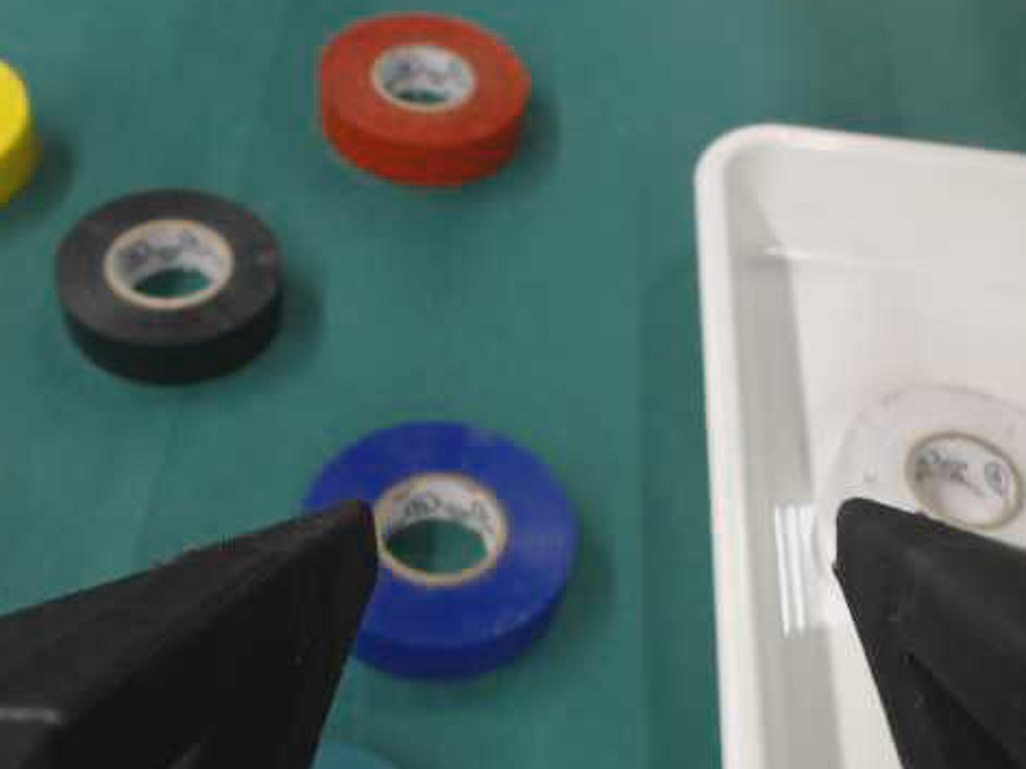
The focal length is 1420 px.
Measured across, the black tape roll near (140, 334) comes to 61 millimeters.
